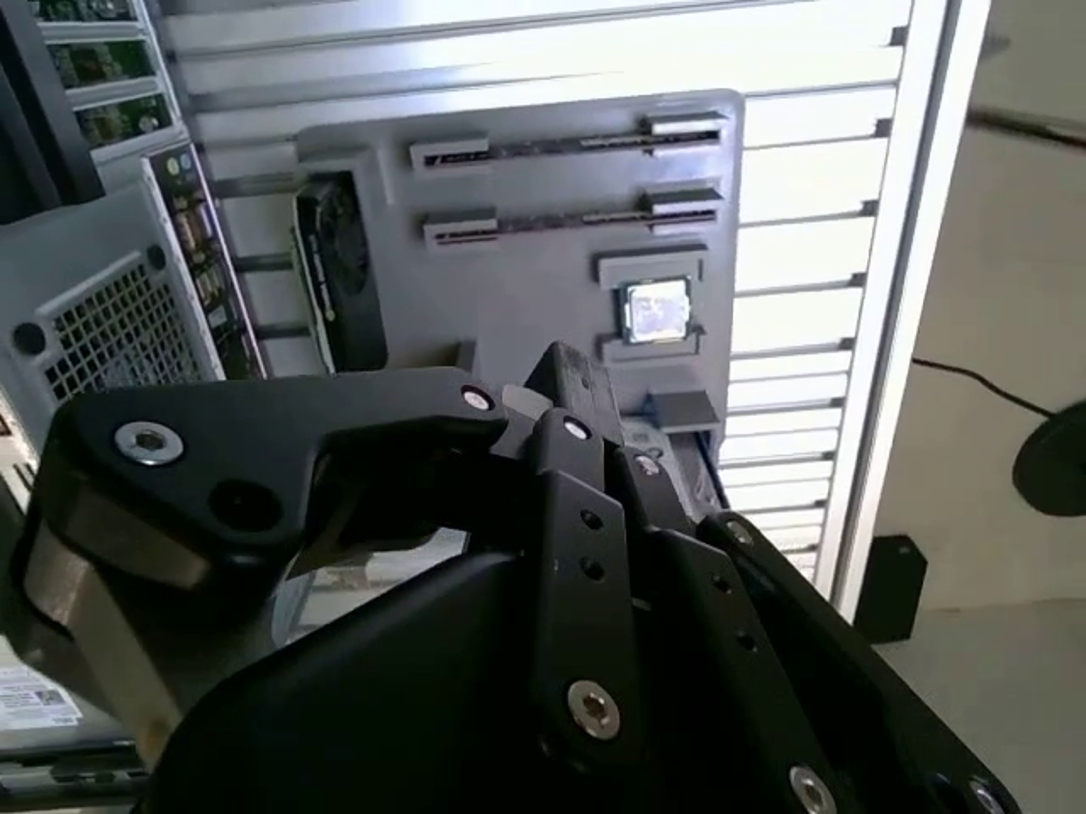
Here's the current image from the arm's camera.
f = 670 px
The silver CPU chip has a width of 3.4 centimeters.
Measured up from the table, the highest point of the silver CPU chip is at 1.8 centimeters.
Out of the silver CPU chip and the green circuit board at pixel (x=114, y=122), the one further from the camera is the silver CPU chip.
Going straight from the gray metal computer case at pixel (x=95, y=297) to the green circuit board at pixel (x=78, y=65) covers 8.3 centimeters.
